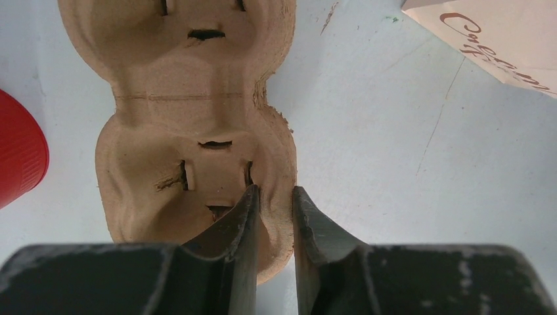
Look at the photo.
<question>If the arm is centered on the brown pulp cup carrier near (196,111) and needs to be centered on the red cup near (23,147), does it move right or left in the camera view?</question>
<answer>left</answer>
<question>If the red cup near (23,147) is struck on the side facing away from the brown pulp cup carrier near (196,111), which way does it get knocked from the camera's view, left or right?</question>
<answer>right</answer>
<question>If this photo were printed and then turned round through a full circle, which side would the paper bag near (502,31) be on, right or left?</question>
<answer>right</answer>
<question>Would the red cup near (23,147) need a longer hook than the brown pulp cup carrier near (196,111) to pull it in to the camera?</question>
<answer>yes</answer>
